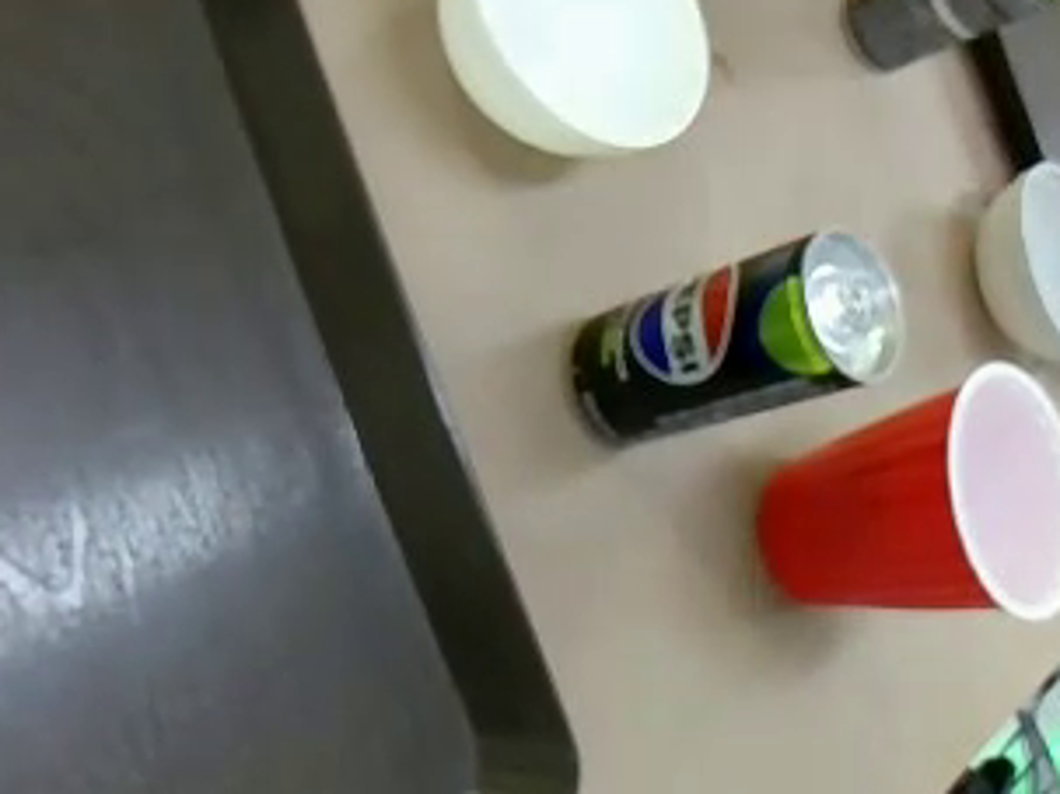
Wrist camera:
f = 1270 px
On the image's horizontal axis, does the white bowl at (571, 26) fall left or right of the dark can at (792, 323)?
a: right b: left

b

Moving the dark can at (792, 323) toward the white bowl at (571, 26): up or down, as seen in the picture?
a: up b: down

a

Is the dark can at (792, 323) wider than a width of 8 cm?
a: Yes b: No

b

